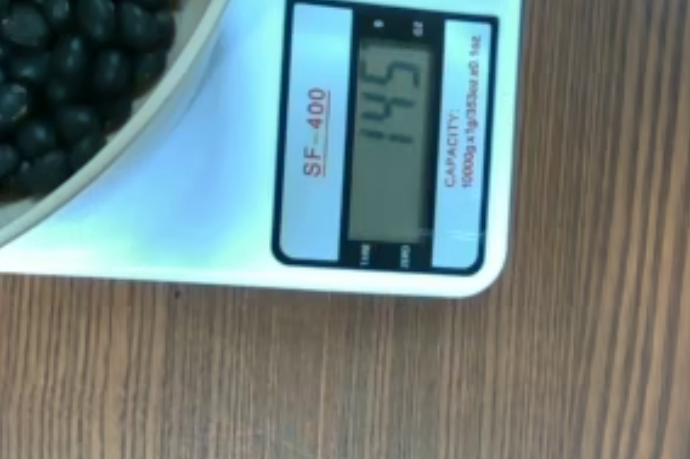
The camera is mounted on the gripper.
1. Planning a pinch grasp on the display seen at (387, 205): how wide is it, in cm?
Maybe 1.9 centimetres.
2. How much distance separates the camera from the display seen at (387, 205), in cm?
20.2 centimetres or so.
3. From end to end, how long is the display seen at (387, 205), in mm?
Approximately 51 millimetres.
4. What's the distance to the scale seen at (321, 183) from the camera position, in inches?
It's about 7.9 inches away.
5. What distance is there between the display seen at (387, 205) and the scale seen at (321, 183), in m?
Somewhere around 0.018 metres.
